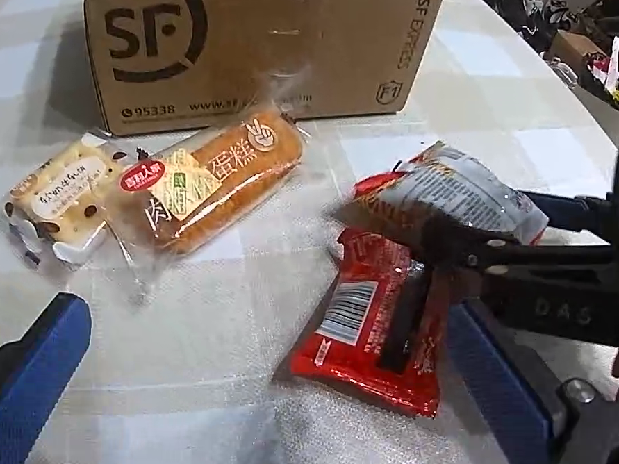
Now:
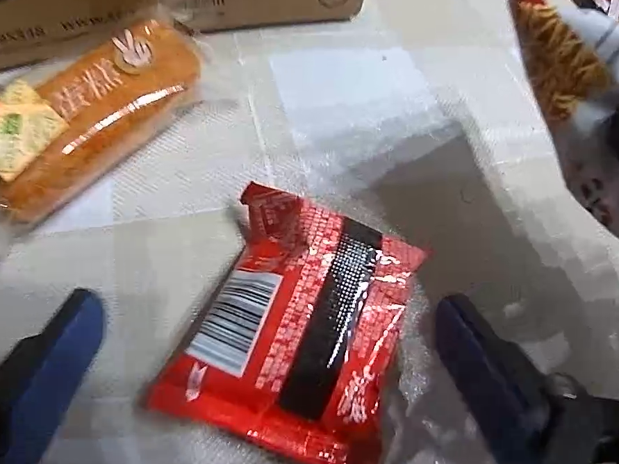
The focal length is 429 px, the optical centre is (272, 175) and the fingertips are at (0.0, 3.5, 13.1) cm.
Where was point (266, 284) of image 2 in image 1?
[368, 287]
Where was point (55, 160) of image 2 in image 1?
[213, 208]
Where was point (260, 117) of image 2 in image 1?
[341, 186]
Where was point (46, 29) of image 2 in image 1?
[177, 108]
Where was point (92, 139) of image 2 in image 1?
[240, 195]
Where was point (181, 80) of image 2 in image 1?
[293, 158]
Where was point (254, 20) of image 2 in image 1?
[330, 112]
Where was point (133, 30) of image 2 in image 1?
[257, 119]
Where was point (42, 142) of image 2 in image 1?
[204, 195]
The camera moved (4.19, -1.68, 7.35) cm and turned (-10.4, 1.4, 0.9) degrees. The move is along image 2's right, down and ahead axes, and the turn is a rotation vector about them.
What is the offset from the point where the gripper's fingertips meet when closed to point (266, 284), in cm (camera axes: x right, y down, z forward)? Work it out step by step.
Match in image 1: (368, 287)
Lens distortion: small
Without the rotation = (368, 287) rotated by (10.4, -1.4, -0.9) degrees = (355, 205)
Parallax in x = 355 - 266 = 89 px
Pixels from centre = 355 - 272 = 83 px
Depth = (focal length * move right - pixels from centre * move ahead) / parallax = (429 * 4.19 - 83 * 7.35) / 89 = (1797.51 - 610.05) / 89 = 1187.46 / 89 = 13.3 cm
Right of the camera = (x - centre x) * depth / focal length = (266 - 272) * 13.3 / 429 = -0.2 cm
Down from the camera = (y - centre y) * depth / focal length = (284 - 175) * 13.3 / 429 = 3.4 cm
Offset = (right, down, depth) - fingertips = (-0.2, 3.4, 13.3) - (0.0, 3.5, 13.1) = (-0.2, -0.1, 0.2) cm
Is that point where the fingertips would close? yes
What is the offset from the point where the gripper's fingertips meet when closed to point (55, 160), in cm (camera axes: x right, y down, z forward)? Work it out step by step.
Match in image 1: (213, 208)
Lens distortion: too large to triangulate
Estimated depth ≈ 14.0 cm
Right of the camera ≈ -7.8 cm
Down from the camera ≈ -0.5 cm
Offset = (right, down, depth) - fingertips = (-7.8, -0.5, 14.0) - (0.0, 3.5, 13.1) = (-7.8, -4.0, 0.9) cm
Is that point where the fingertips would close? no
